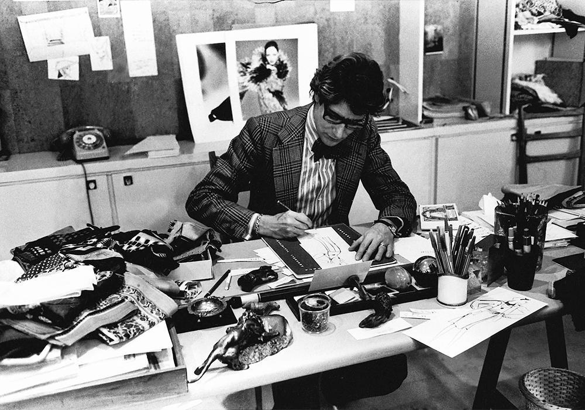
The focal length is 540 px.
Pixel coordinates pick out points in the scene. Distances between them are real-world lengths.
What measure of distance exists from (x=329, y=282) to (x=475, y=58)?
116 inches

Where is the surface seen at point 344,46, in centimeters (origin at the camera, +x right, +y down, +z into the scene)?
(35, -108, 370)

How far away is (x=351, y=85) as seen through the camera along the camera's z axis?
6.31 feet

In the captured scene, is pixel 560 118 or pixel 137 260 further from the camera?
pixel 560 118

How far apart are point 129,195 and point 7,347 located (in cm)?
198

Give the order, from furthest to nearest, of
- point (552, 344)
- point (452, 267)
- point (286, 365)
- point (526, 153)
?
point (526, 153) > point (552, 344) > point (452, 267) > point (286, 365)

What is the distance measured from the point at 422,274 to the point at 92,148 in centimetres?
218

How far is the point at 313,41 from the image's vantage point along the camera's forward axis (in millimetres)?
3512

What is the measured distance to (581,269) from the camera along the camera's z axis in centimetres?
160

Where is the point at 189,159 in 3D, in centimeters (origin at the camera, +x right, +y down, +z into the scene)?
(-60, -26, 316)

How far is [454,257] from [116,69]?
2606mm

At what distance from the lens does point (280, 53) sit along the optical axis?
3.47 meters

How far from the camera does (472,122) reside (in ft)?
11.8

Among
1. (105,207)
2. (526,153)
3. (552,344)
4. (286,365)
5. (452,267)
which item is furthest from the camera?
(526,153)

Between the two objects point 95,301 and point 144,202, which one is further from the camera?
point 144,202

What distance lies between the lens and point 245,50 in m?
3.41

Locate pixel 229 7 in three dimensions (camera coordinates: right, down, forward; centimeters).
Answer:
(-40, -125, 344)

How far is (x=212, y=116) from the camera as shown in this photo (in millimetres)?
3404

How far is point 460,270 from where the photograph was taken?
152cm

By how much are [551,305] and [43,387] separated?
4.36 feet

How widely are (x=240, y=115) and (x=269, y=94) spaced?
25cm

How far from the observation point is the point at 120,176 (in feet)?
10.1

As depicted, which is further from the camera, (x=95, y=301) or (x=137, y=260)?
(x=137, y=260)
